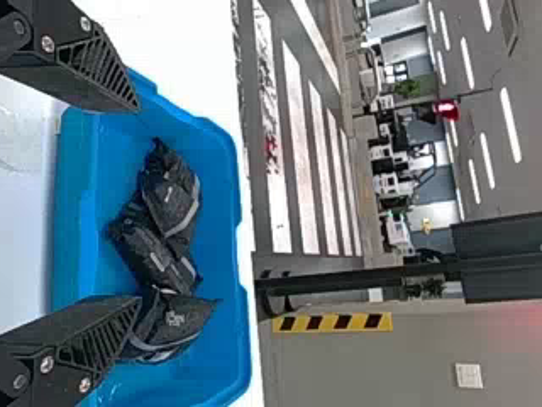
distance from camera to point (298, 362) (cm):
242
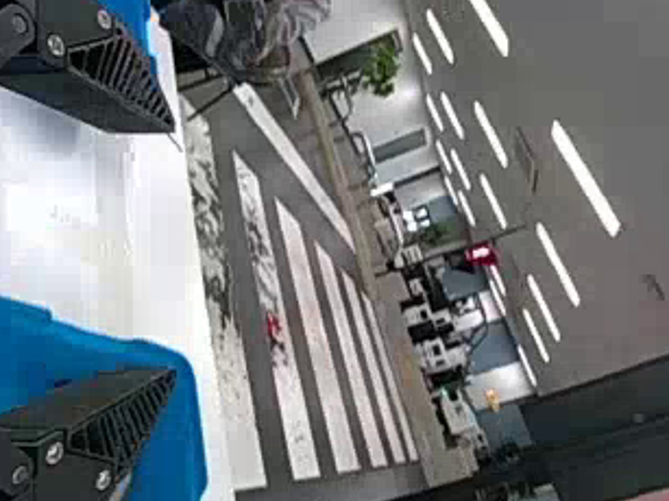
distance from camera to point (406, 364) (cm):
745
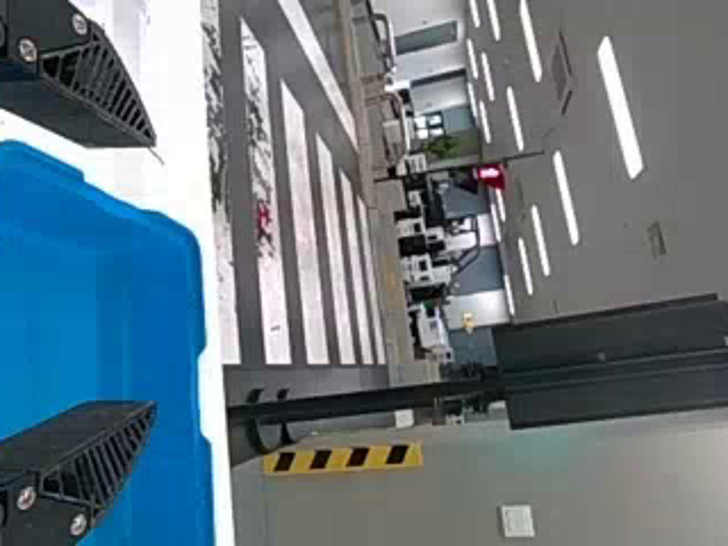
distance from camera to point (351, 328) (cm):
493
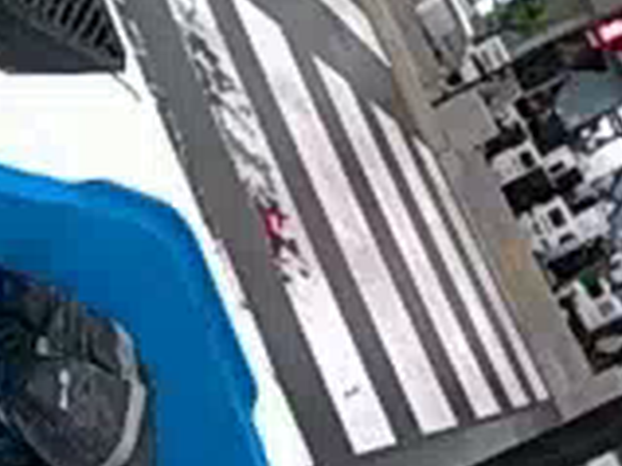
distance from camera to point (295, 174) (cm):
355
